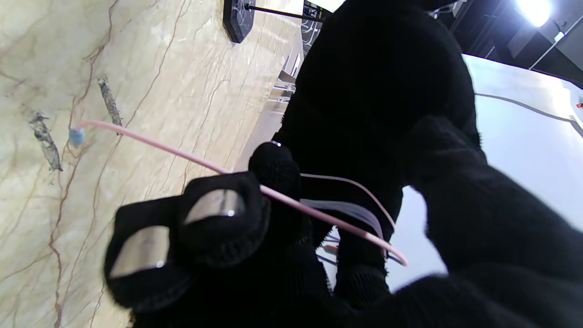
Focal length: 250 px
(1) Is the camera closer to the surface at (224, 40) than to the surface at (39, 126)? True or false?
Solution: False
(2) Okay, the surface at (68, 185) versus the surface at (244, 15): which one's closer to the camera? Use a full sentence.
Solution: In the comparison between the surface at (68, 185) and the surface at (244, 15), the closer to the camera is the surface at (68, 185).
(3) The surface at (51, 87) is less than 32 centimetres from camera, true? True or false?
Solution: True
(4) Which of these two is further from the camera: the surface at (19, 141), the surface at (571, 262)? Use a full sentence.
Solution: In this photo, of the surface at (19, 141) and the surface at (571, 262), the more distant one is the surface at (19, 141).
